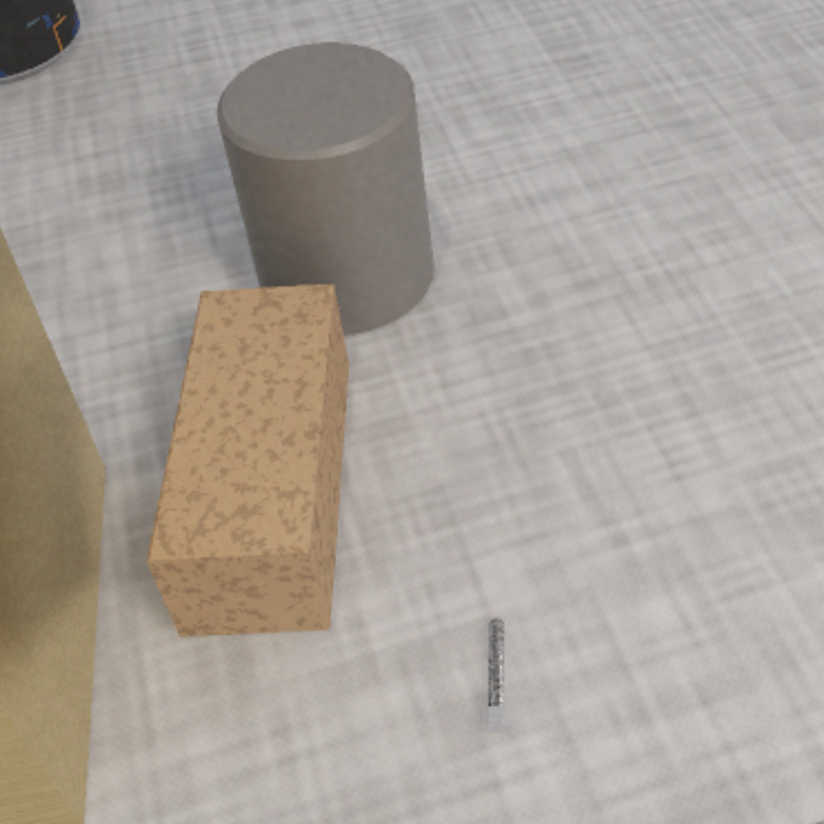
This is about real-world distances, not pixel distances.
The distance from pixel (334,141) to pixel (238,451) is 7.1 centimetres.
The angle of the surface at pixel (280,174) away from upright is 0 degrees.
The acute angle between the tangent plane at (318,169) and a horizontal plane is 89 degrees.
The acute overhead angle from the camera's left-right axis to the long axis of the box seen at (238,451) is 89 degrees.
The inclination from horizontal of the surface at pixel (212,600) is 90 degrees.
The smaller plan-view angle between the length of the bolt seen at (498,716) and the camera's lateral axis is 87 degrees.
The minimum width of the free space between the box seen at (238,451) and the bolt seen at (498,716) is 3.2 centimetres.
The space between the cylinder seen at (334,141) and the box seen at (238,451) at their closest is 1.0 centimetres.
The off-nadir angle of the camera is 41 degrees.
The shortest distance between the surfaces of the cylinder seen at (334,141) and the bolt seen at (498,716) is 8.8 centimetres.
